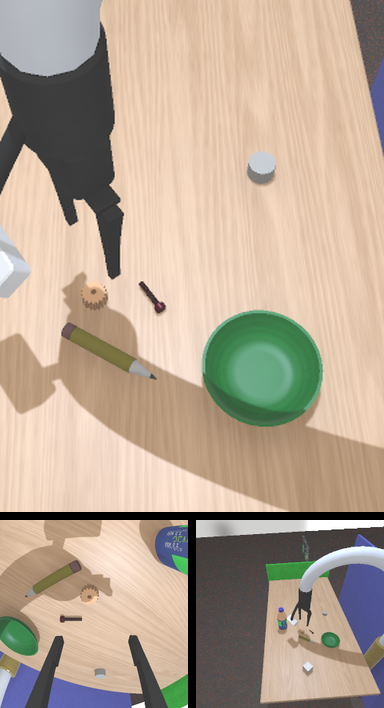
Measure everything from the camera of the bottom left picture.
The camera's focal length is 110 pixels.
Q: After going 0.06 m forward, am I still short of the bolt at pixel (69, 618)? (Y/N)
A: Y
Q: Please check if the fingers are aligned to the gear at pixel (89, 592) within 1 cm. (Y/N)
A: N
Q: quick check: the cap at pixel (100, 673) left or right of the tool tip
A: right
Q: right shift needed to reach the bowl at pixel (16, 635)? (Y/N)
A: N
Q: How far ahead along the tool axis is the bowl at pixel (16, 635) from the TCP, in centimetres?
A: 7.8
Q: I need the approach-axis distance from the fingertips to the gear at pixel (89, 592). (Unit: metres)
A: 0.064
